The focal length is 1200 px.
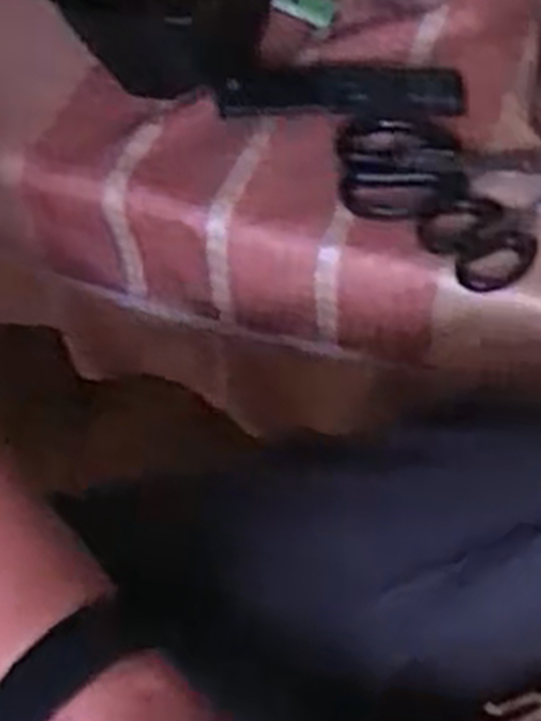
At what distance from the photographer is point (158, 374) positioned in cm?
82.7

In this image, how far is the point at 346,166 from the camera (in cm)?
69.5

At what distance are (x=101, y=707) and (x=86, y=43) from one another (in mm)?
502

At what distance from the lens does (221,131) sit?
70.1 centimetres

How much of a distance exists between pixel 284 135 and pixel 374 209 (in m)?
0.07

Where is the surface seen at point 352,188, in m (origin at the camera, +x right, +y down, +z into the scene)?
(0.047, -0.099, 0.682)

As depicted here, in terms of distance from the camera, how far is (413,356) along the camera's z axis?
0.69 meters

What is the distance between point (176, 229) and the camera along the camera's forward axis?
2.260ft

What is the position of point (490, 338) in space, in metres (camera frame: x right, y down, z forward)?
(0.121, -0.013, 0.657)

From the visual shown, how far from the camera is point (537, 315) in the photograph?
2.077ft

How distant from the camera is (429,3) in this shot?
0.76 metres

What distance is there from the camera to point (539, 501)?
0.50 m

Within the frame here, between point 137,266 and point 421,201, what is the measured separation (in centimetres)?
18.1

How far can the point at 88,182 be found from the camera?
69.4cm

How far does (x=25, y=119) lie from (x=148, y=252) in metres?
0.11

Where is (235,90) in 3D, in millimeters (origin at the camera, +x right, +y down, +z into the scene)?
(-21, -164, 721)

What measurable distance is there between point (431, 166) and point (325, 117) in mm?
74

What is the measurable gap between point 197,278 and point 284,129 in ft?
0.34
